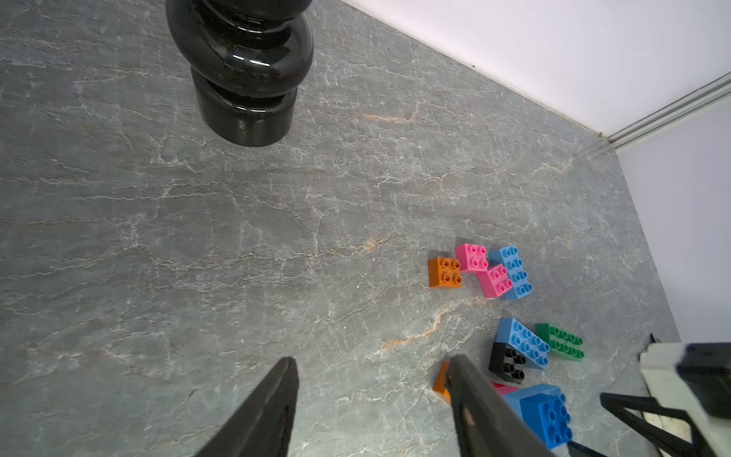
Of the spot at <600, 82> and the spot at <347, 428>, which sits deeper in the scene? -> The spot at <600, 82>
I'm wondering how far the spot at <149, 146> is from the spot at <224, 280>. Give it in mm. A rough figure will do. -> 133 mm
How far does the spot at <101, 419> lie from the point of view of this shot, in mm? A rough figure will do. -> 172 mm
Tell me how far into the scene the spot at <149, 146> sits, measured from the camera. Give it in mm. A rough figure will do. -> 232 mm
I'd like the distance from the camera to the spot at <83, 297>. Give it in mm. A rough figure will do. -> 186 mm
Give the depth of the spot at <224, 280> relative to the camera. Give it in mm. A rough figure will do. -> 225 mm
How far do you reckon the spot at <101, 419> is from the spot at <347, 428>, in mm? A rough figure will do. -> 177 mm
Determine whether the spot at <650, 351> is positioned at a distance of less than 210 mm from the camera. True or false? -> False
